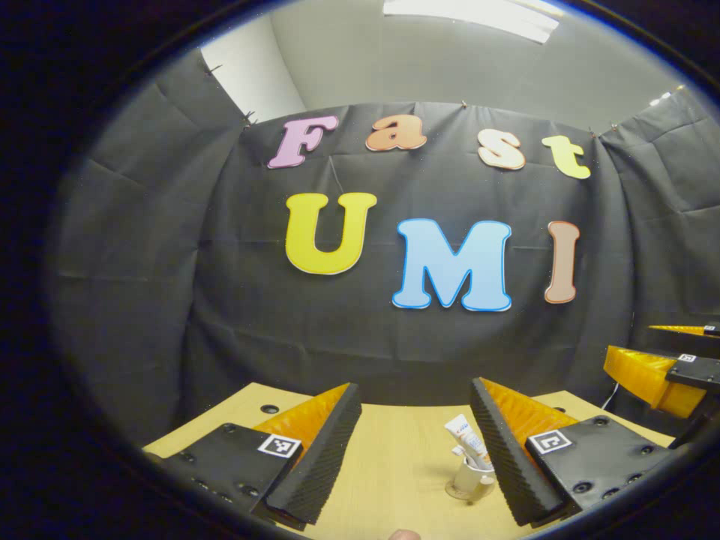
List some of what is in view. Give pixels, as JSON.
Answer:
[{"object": "cup", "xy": [469, 481]}, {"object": "desktop", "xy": [385, 457]}, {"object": "toothpaste", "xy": [469, 441]}]

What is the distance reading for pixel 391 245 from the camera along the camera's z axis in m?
0.733

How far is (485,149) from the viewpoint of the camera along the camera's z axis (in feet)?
2.192

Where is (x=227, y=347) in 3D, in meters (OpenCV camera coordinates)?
(-0.551, 0.339, 0.817)

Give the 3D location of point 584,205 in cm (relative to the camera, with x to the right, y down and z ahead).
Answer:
(83.4, -30.2, 58.0)

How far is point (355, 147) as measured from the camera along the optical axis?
30.47 inches

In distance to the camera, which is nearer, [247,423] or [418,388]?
[247,423]

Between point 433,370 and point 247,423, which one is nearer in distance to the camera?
point 247,423

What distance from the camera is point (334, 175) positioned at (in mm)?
785

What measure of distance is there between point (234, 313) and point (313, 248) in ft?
1.398

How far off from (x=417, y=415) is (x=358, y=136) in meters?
1.130

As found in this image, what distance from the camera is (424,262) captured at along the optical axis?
2.258 ft

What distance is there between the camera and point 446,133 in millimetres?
716

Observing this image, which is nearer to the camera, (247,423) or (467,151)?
(247,423)

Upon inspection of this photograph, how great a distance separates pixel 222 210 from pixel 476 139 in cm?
104.8

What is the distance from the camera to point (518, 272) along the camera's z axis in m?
0.641

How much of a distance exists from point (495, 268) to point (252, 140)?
117.6 centimetres

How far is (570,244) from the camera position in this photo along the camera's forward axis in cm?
58.2
